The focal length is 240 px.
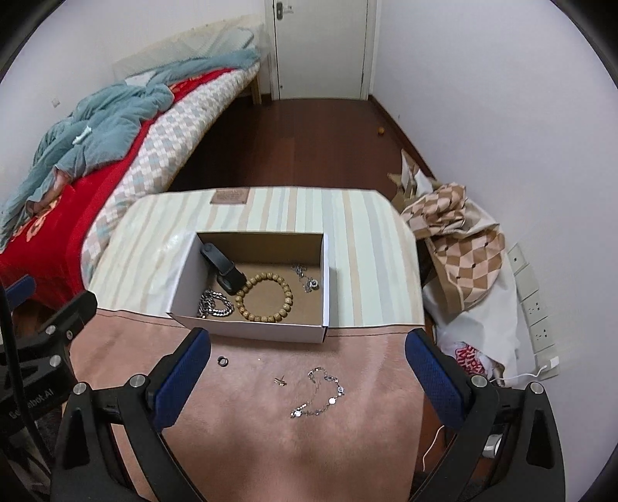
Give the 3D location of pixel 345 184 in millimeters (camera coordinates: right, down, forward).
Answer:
(193, -397, 1159)

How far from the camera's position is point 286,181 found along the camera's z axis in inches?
46.14

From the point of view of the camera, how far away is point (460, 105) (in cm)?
70.9

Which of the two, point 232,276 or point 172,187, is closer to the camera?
point 232,276

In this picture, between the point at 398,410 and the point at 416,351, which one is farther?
the point at 398,410

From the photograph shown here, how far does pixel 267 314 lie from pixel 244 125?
1755mm

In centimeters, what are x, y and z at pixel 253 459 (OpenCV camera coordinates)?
(-6.4, 23.3, 20.4)

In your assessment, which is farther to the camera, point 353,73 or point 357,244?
point 353,73

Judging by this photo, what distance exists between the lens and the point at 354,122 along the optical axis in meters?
1.582

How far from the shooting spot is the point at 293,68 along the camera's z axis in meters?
1.638

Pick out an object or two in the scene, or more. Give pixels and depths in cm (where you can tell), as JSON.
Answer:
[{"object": "ring", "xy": [222, 361]}, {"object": "silver chain bracelet", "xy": [321, 394]}, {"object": "white cardboard box", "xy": [247, 328], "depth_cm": 24.8}, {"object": "black case", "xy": [224, 267], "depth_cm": 29.5}, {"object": "small earring", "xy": [279, 381], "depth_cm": 26.0}, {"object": "small silver necklace", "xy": [313, 284]}]

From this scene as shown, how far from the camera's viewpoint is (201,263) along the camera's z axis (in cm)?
31.4

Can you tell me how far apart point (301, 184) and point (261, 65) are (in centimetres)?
135.8

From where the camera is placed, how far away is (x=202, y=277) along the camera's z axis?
1.051 ft

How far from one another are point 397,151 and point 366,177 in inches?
16.72

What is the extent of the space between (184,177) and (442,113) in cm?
146.0

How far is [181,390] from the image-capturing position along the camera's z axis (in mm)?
72

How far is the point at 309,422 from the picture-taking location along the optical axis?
233 millimetres
